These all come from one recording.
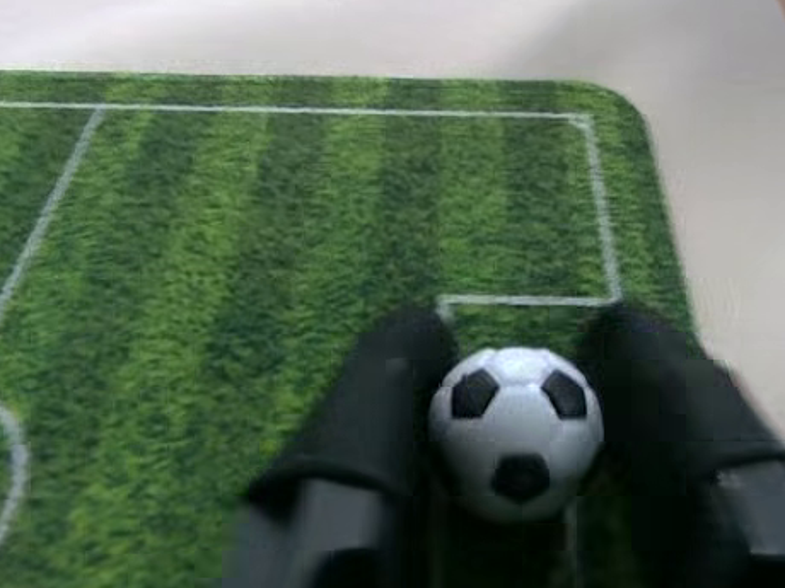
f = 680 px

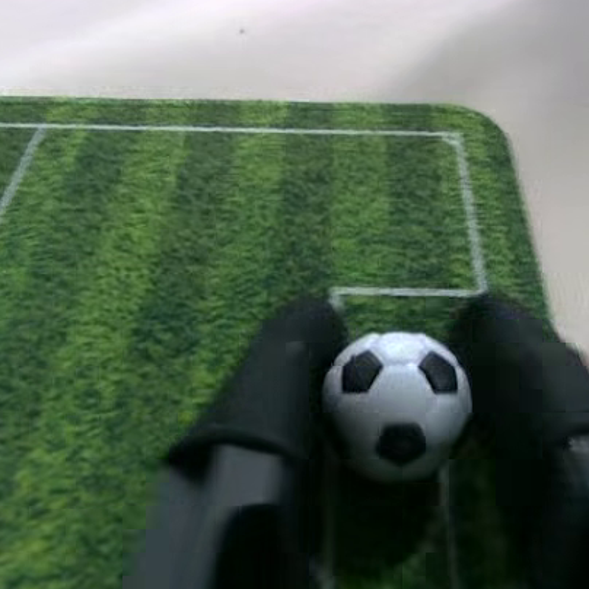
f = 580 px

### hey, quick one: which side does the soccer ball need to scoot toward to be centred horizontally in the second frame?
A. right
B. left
B

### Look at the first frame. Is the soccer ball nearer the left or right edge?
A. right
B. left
A

